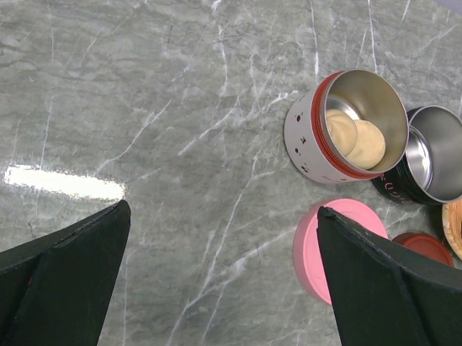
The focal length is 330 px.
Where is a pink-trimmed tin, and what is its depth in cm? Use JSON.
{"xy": [358, 93], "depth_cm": 36.9}
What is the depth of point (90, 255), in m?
0.111
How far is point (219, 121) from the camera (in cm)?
35.8
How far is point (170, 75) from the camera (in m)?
0.346
